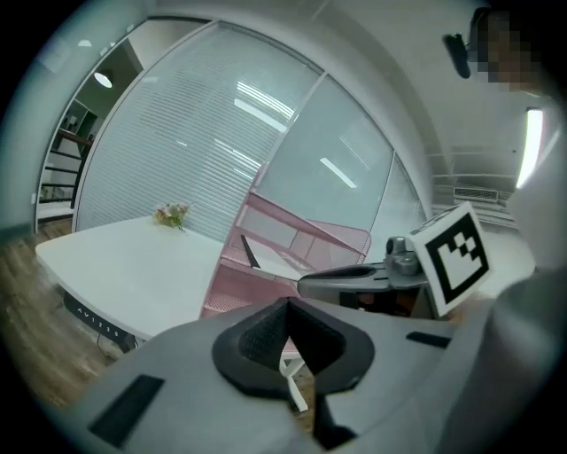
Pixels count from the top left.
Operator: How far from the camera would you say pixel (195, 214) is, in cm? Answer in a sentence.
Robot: From the lens, pixel (195, 214) is about 63.2 cm away.
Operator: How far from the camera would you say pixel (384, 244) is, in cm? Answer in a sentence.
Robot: From the lens, pixel (384, 244) is about 129.4 cm away.
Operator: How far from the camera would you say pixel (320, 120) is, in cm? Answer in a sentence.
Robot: From the lens, pixel (320, 120) is about 78.9 cm away.
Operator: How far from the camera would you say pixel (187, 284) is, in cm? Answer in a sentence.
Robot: From the lens, pixel (187, 284) is about 26.6 cm away.
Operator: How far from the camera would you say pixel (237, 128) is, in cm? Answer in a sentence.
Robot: From the lens, pixel (237, 128) is about 63.0 cm away.
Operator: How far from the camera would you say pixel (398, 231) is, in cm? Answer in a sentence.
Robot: From the lens, pixel (398, 231) is about 139.0 cm away.
